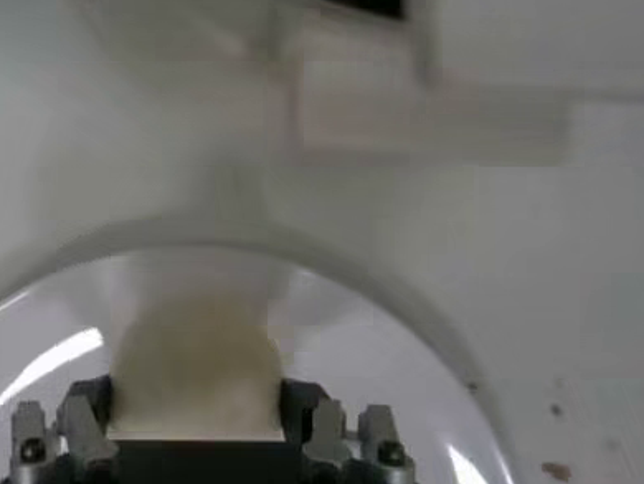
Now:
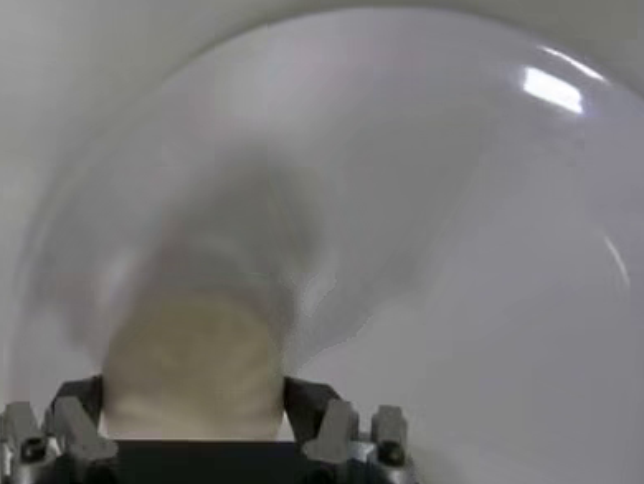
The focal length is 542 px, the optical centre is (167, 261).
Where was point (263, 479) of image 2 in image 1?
on the gripper
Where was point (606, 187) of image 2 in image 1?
[367, 370]
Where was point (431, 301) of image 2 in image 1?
hidden
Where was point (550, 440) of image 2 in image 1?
out of view
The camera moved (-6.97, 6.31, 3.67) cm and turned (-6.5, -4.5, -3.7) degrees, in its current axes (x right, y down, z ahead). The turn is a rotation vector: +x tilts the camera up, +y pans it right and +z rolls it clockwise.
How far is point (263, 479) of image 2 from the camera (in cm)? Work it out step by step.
Match in image 1: it moves with the camera, so can't triangulate
Depth ≈ 14.9 cm
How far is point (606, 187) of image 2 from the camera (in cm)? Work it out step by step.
Match in image 1: (367, 370)
Lens distortion: small
Corrected for the turn = (367, 370) rotated by (6.5, 4.5, 3.7) degrees = (407, 324)
Shift in x = 407 − 606 = -199 px
Pixels from centre = 407 − 167 = 240 px
Depth = (focal length × move right − pixels from centre × move ahead) ÷ shift = (542 × (-6.97) − 240 × 3.67) ÷ (-199) = (-3777.74 − 880.8) ÷ (-199) = -4658.54 ÷ (-199) = 23.4 cm
